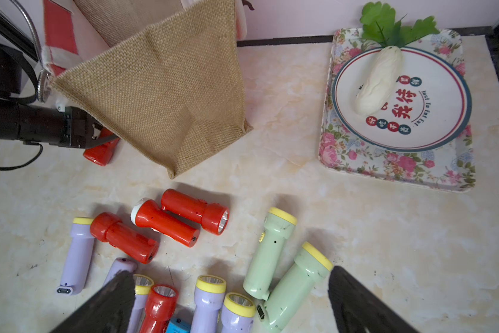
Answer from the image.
The approach-axis offset between the TCP and the floral tray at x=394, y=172 is 23 cm.
The white radish has a depth from the camera of 33 cm.
In the gripper's frame, the white radish sits relative to its pointing line, up or down, at 5 cm up.
The sideways correction needed to align the end effector with the floral tray is 27 cm right.
To grasp the white radish, the jaws have to slide right.
